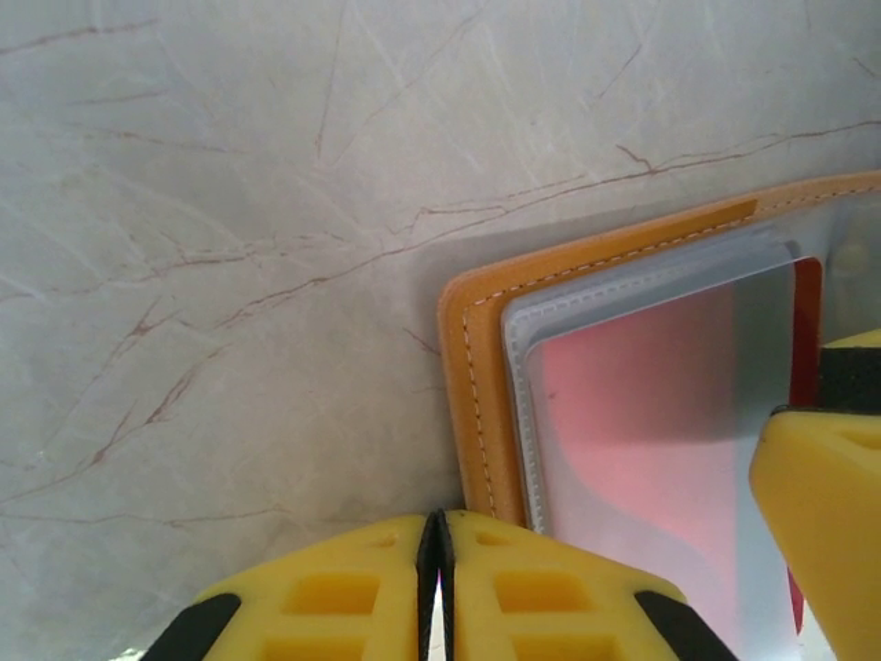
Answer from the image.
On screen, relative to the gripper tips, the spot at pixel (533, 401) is higher.
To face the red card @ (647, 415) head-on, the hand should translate 3.5 centimetres right and 2.0 centimetres up.
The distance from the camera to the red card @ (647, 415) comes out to 9.1 centimetres.
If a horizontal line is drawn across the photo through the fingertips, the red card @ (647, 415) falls above it.
